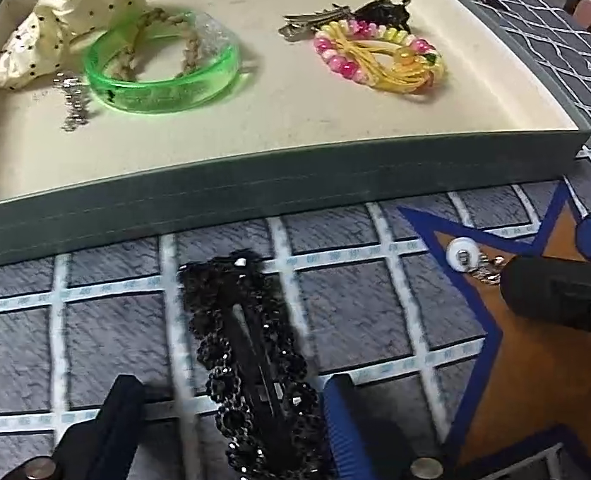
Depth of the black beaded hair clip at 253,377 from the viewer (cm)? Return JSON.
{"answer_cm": 12.3}
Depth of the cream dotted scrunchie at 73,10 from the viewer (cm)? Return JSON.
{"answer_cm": 16.3}
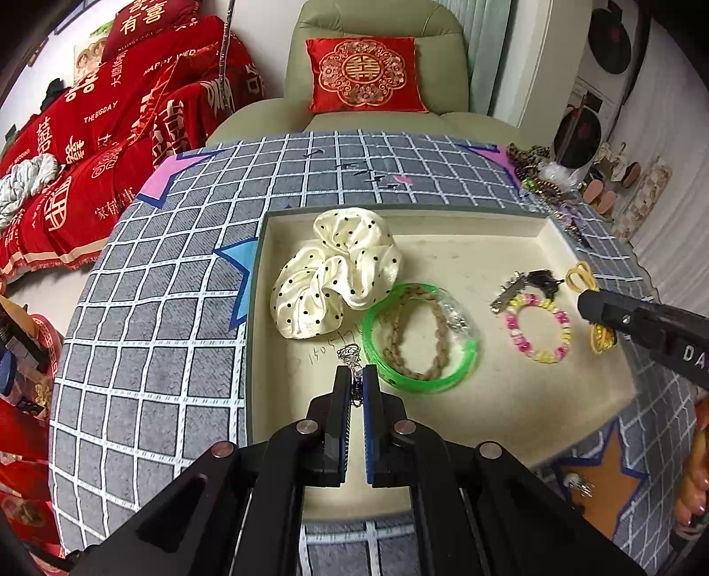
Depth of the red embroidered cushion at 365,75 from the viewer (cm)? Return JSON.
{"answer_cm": 69.7}
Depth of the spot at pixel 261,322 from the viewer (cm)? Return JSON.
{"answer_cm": 16.3}
